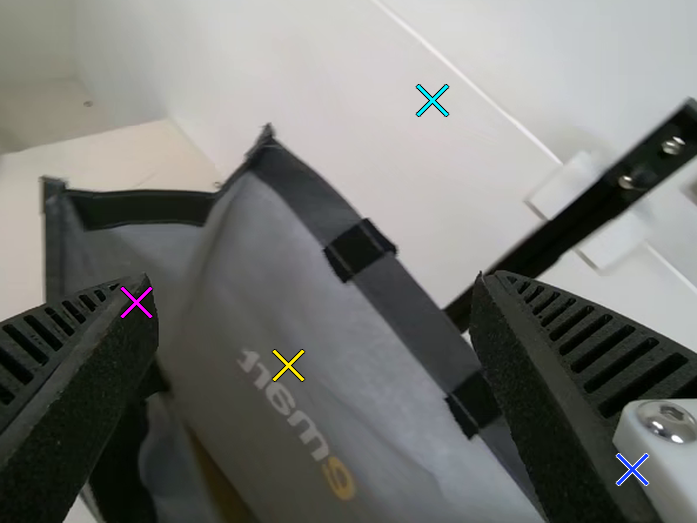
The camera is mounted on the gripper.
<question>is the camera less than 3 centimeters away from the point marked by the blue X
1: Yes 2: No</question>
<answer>2: No</answer>
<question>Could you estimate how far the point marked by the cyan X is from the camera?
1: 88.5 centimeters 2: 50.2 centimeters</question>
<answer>2: 50.2 centimeters</answer>
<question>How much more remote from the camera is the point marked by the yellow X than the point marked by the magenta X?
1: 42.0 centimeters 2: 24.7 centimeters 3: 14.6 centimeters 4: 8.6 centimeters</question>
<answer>2: 24.7 centimeters</answer>
